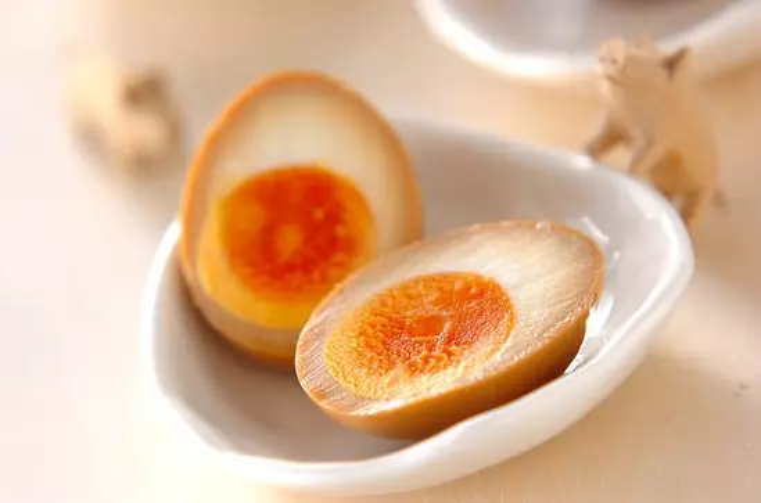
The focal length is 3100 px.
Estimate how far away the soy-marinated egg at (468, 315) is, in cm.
51.8
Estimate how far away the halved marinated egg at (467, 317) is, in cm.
51.8
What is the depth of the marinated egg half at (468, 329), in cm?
51.8
